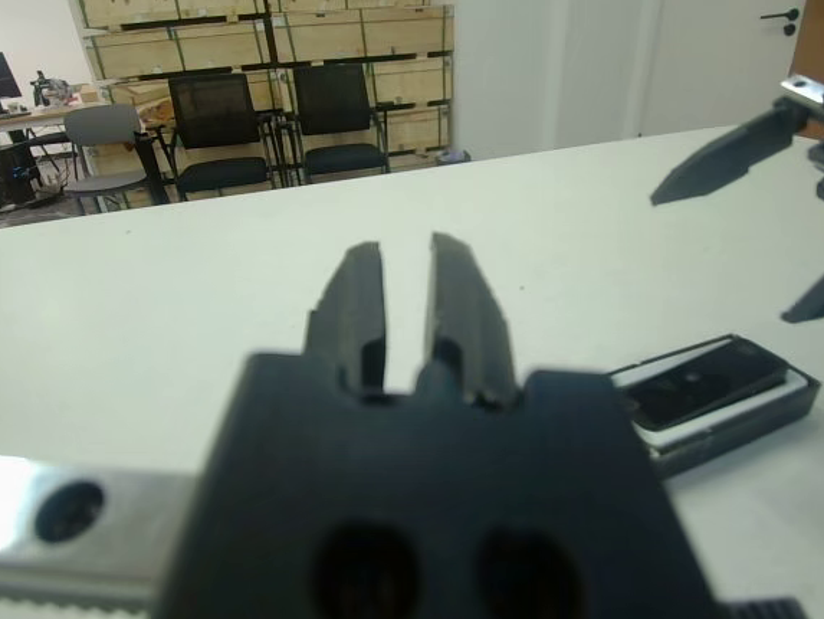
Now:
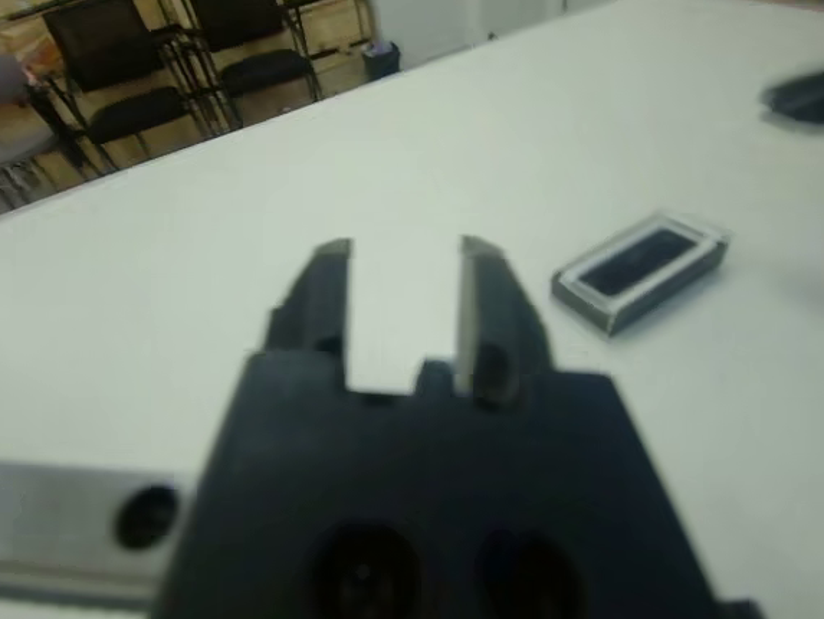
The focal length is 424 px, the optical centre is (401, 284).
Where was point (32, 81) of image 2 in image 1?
[143, 129]
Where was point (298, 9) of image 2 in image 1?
[386, 112]
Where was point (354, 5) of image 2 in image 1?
[437, 116]
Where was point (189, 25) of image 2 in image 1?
[289, 109]
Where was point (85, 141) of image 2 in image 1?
[173, 189]
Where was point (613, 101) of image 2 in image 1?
[678, 217]
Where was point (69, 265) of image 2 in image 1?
[83, 276]
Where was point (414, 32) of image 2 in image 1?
[489, 146]
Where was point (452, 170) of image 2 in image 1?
[488, 254]
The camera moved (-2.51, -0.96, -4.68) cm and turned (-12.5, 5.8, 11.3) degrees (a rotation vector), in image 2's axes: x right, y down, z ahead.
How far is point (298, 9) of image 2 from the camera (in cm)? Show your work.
Same point in image 1: (386, 112)
Lens distortion: small
Corrected for the turn = (386, 112) rotated by (12.5, -5.8, -11.3) degrees = (290, 1)
Parallax in x = 290 − 298 = -8 px, too small to triangulate
Depth by eye ≈ 231.0 cm
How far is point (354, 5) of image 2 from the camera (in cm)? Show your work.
Same point in image 1: (437, 116)
Lens distortion: small
Corrected for the turn = (437, 116) rotated by (12.5, -5.8, -11.3) degrees = (348, -3)
Parallax in y = -3 − 5 = -8 px, too small to triangulate
Depth by eye ≈ 243.1 cm
